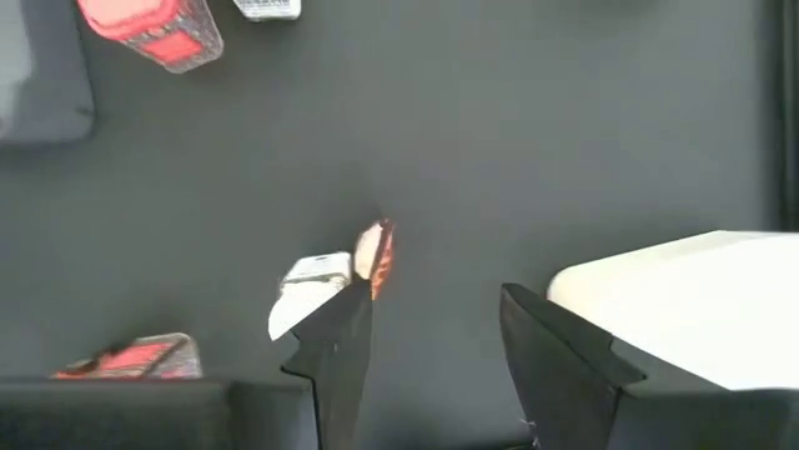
Prompt: How deep is the red lid at [120, 19] relative to the fingertips, in the gripper's pointing direction?
A) 9.3 cm
B) 14.8 cm
Response: B)

Prompt: Determine the vertical component, in the gripper camera image, of the red lid at [120, 19]'s offset from the gripper's pointing line.
A) down: 8.4 cm
B) up: 8.4 cm
Response: B)

Prompt: What direction, left or right, puts the gripper in line with the red lid at [120, 19]?
A) right
B) left
Response: B)

